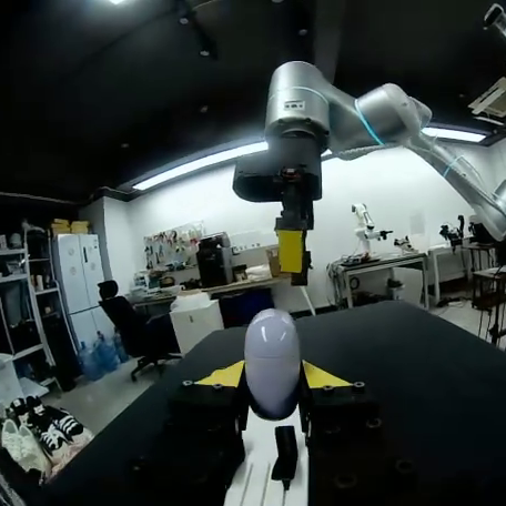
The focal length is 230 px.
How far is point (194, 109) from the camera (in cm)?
250.4
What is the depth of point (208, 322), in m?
2.23
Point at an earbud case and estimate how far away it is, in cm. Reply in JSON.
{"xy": [272, 348], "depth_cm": 8.6}
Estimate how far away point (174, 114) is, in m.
2.50
